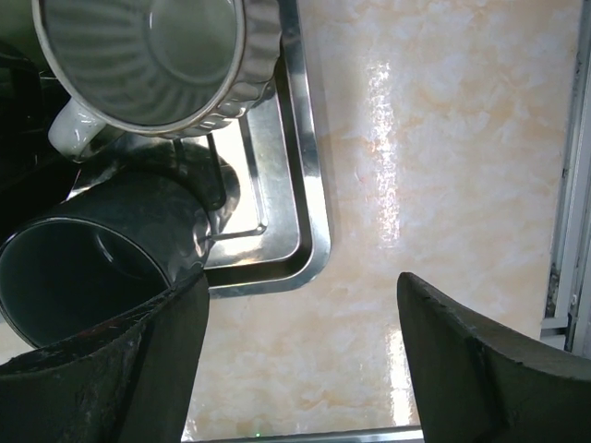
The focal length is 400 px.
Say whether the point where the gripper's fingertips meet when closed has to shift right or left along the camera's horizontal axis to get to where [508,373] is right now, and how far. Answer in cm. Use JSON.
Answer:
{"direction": "right", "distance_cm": 3.4}

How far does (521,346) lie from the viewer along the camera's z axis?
7.9 centimetres

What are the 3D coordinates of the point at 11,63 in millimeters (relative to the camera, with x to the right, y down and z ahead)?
(-117, -65, 169)

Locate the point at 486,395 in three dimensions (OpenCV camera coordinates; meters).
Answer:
(0.037, 0.034, 0.075)

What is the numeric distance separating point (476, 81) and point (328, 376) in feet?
0.799

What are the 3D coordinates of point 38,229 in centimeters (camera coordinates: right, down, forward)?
(-12.2, 0.4, 19.3)

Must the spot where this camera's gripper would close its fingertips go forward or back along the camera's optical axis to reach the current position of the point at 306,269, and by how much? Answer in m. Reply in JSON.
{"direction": "forward", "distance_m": 0.127}

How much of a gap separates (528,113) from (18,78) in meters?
0.271

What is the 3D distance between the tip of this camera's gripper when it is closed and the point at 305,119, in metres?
0.123

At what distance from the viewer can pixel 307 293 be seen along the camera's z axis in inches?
11.66

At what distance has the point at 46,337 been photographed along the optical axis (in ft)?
0.710

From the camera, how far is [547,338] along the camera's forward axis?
12.66 inches

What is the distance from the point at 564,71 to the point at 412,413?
0.283 metres

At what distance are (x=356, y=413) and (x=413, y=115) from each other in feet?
0.825

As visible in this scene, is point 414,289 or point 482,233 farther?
point 482,233

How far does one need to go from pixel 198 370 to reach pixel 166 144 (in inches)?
7.30

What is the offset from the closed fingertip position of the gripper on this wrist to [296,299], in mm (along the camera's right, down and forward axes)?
(-2, 37, 150)

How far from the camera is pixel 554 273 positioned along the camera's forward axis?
29.5 cm

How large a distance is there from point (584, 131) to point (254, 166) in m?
0.213

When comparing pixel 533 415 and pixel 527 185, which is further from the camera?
pixel 527 185

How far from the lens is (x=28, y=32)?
18.5 cm

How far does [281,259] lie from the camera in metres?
0.285

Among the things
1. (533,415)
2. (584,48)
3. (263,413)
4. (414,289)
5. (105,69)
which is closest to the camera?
(533,415)

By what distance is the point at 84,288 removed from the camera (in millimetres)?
252

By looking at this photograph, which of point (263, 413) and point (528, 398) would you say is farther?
point (263, 413)

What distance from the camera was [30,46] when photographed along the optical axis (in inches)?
7.41

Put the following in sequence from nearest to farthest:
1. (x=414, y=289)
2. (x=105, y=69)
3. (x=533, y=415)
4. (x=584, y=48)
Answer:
1. (x=533, y=415)
2. (x=414, y=289)
3. (x=105, y=69)
4. (x=584, y=48)
